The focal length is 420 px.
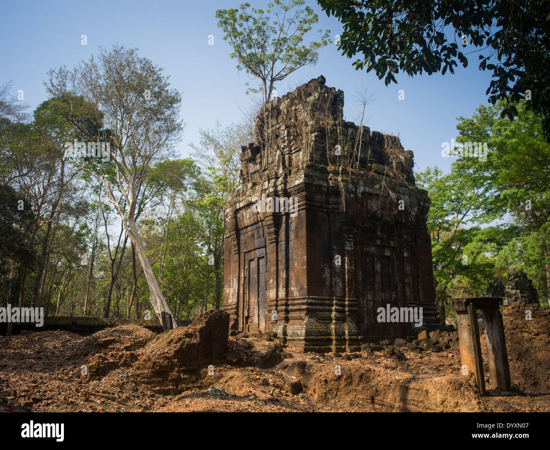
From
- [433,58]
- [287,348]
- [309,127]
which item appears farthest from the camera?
[309,127]

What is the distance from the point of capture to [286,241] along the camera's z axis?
11.4 m

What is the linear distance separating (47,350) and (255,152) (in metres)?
8.81

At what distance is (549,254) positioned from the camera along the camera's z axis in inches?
700

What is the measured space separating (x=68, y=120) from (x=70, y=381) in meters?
12.6

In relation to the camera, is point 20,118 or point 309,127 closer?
point 309,127

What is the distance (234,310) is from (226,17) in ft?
54.4

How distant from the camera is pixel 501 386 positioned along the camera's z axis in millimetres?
6477

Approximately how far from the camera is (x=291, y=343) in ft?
33.6

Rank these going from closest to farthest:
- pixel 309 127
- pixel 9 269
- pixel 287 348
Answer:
pixel 287 348 → pixel 309 127 → pixel 9 269

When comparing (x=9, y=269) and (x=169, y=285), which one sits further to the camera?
(x=169, y=285)

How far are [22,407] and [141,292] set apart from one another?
997 inches

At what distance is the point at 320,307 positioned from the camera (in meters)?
10.5

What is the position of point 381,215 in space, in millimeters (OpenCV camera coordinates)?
(3182, -277, 12414)

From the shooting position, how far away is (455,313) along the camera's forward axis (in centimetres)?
647

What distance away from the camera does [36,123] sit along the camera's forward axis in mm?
20500

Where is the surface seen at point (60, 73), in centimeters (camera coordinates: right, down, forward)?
(-843, -594, 1636)

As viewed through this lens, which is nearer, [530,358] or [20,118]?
[530,358]

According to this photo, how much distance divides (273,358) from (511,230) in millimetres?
16081

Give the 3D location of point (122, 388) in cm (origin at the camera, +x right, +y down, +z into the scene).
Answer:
(-237, 255, 649)

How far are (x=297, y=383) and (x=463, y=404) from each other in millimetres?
2756

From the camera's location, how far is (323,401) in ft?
22.0

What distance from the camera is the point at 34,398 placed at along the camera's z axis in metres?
5.36
